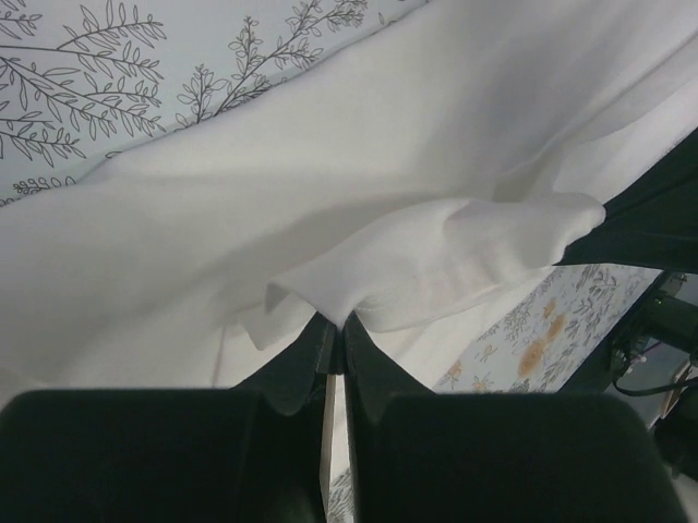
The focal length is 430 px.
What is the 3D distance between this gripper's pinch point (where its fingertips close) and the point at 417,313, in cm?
5.8

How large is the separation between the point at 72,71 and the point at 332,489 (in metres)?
0.144

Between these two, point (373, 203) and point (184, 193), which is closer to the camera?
point (184, 193)

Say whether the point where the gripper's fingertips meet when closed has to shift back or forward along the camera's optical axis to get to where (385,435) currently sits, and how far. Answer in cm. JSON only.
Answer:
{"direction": "back", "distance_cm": 11.7}

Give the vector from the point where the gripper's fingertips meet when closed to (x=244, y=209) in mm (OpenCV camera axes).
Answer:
(-40, -42, 35)

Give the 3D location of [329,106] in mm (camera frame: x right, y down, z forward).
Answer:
(-5, -71, 191)

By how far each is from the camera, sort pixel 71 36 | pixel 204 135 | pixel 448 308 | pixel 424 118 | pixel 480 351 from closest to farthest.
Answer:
pixel 71 36 < pixel 204 135 < pixel 448 308 < pixel 424 118 < pixel 480 351

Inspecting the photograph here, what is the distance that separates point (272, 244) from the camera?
0.652 ft

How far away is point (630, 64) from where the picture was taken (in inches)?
11.88

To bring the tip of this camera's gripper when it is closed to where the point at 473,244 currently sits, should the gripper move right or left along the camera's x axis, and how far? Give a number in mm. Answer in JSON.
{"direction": "right", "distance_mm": 66}

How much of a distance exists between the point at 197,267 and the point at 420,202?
0.129 metres

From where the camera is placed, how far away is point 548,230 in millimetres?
199

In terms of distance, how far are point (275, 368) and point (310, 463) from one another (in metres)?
0.038

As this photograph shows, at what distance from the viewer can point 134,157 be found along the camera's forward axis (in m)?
0.152

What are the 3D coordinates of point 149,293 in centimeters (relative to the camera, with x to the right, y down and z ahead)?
(-7.7, 1.1, 17.3)

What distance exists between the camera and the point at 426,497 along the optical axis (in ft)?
0.095

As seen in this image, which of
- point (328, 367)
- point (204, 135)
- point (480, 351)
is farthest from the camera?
point (480, 351)

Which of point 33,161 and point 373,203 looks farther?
point 373,203

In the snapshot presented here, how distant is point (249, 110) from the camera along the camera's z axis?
171 mm

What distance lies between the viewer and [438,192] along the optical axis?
25.2 centimetres

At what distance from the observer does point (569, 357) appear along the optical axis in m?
0.483

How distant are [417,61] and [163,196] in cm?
13.8

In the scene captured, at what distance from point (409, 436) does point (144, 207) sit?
0.155 metres

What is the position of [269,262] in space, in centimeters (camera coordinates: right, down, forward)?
(-3.3, -0.2, 20.1)

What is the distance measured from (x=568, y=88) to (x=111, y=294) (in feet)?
0.973

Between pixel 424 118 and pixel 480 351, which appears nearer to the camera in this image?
pixel 424 118

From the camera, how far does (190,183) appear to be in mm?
167
